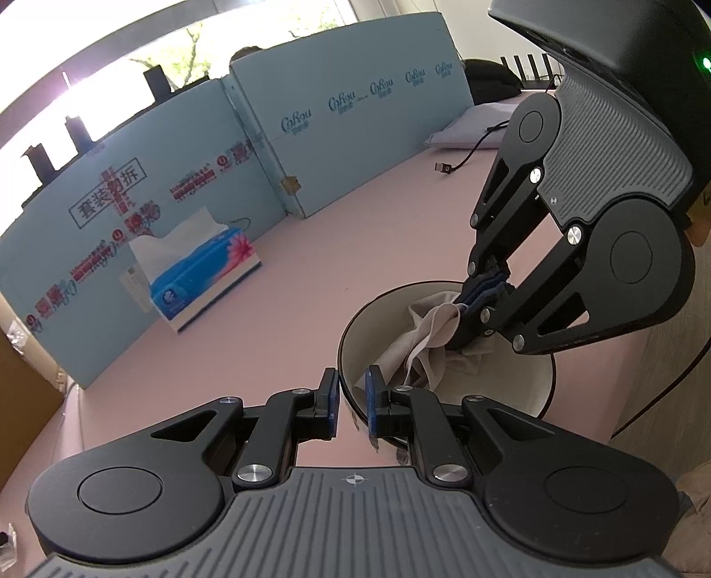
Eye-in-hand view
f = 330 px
The z-distance from the camera to the point at (x=201, y=91) is 0.412 m.
The z-distance from the camera to the point at (x=566, y=417) is 0.160 m.
The z-distance from the camera to the point at (x=598, y=323) is 0.093 m.
The z-distance from the camera to the point at (x=488, y=483) is 0.054 m.
The z-distance from the camera to the point at (x=554, y=403) is 0.171 m.
The z-distance from the camera to the point at (x=327, y=242) is 0.440 m.
